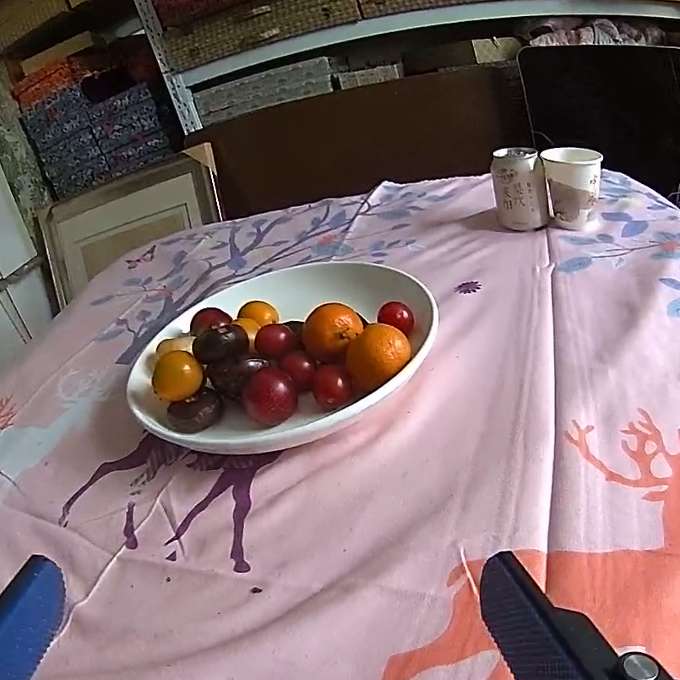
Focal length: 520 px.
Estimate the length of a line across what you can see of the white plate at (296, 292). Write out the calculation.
Actual span ~ 25.0 cm
Opposite edges: (129, 406), (438, 312)
Span in the image = sqrt((438 - 129)**2 + (406 - 312)**2) = 323 px
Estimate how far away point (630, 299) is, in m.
0.356
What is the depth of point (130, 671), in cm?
24.4
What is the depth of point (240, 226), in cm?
79.6
